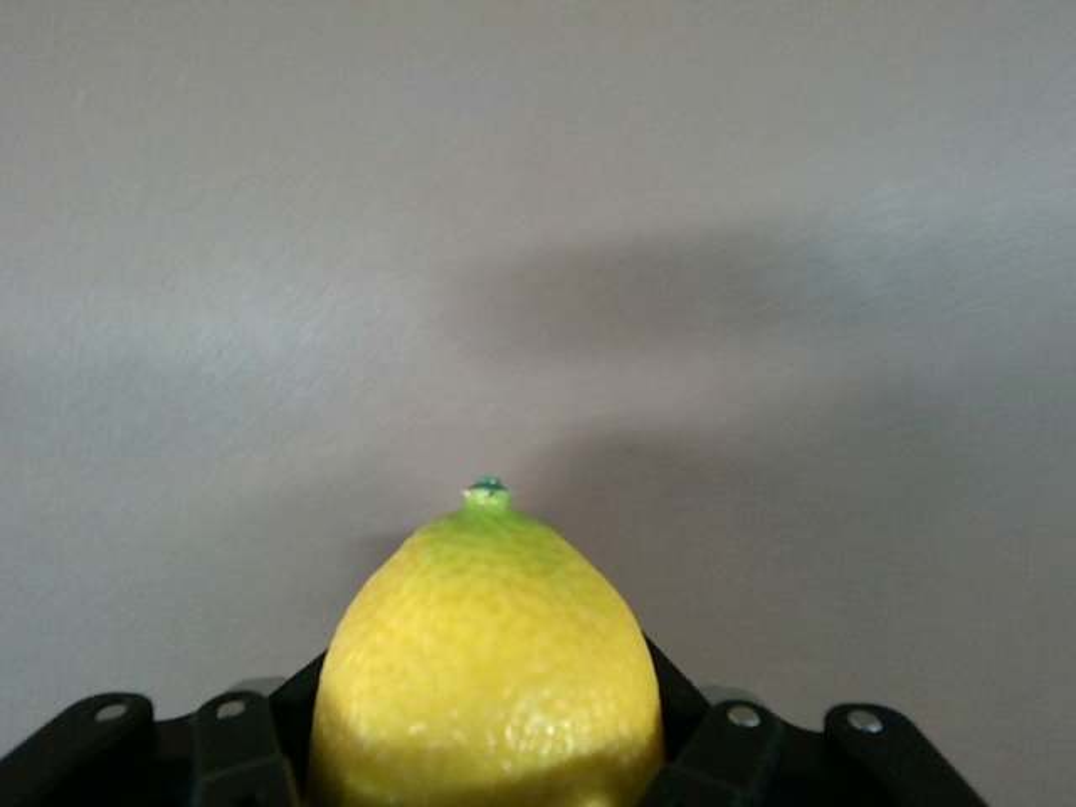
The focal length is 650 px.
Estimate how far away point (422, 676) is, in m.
0.10
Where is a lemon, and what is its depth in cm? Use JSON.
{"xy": [488, 673], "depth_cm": 9.7}
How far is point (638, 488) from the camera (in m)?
0.19
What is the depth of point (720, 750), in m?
0.10
